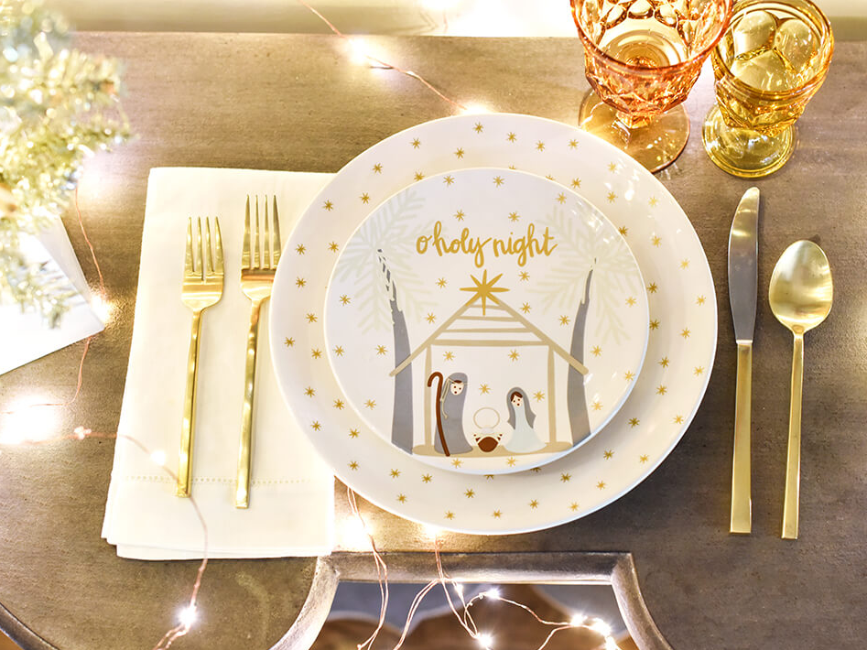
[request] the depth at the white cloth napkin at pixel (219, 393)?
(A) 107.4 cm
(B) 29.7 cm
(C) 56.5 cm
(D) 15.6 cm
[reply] (C) 56.5 cm
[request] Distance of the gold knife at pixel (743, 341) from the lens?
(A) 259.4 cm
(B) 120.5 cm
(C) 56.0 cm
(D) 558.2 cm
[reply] (C) 56.0 cm
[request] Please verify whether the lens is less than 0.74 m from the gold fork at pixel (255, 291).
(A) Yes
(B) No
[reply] (A) Yes
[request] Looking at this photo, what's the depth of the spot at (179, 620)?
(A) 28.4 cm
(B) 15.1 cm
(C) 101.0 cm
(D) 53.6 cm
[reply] (D) 53.6 cm
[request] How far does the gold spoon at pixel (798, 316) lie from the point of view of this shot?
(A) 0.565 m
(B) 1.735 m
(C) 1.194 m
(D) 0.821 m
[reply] (A) 0.565 m
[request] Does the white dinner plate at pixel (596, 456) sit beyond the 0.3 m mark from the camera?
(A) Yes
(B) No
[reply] (A) Yes
